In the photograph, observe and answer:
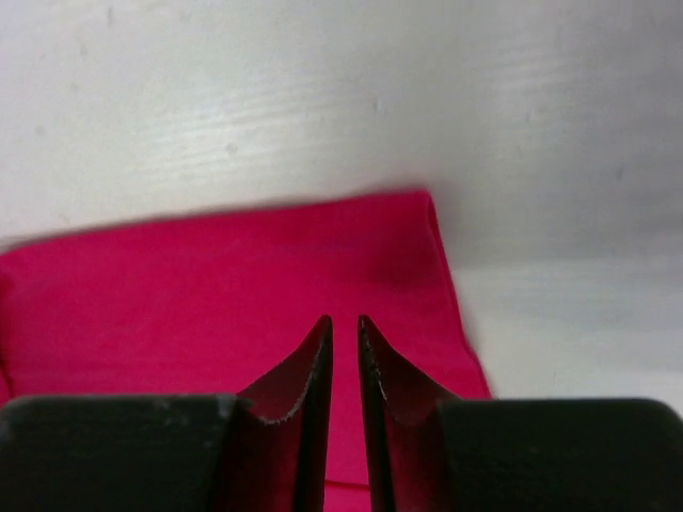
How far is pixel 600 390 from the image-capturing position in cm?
18.3

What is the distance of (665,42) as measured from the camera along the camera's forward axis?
0.310 ft

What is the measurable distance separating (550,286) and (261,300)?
0.12m

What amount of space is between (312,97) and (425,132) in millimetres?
34

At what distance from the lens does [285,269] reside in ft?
0.56

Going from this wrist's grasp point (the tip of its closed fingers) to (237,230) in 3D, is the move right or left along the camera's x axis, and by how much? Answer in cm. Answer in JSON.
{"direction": "left", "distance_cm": 4.1}

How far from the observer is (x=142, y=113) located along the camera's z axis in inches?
5.26

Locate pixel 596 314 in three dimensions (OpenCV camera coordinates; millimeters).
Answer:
(91, 19, 154)

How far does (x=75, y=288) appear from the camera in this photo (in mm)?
204

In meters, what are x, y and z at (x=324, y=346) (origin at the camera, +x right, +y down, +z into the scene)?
(-0.007, 0.023, 0.116)

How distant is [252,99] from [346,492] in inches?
11.24

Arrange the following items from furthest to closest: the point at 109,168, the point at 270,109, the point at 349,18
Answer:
the point at 109,168 > the point at 270,109 > the point at 349,18

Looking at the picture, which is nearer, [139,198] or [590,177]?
[590,177]

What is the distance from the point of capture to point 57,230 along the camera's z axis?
7.16 inches

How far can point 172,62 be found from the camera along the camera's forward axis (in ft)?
0.40

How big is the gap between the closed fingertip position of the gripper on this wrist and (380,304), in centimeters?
2.7

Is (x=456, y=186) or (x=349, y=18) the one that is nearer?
(x=349, y=18)

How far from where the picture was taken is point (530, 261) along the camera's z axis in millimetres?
144

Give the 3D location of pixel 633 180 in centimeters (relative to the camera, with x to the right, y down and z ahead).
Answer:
(8.0, -2.3, 11.8)

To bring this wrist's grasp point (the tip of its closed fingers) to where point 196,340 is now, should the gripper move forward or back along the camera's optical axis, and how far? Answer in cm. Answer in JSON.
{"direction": "forward", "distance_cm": 6.5}

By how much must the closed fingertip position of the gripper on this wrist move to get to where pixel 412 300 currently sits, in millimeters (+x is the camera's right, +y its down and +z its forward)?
(26, -3, 17)

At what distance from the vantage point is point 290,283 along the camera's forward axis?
0.17 metres

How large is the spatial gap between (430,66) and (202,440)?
10.4 cm

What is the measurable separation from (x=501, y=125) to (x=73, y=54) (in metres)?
0.13

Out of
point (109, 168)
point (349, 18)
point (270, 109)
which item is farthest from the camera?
point (109, 168)

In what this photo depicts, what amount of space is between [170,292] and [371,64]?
0.14m

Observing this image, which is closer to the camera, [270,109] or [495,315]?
[270,109]
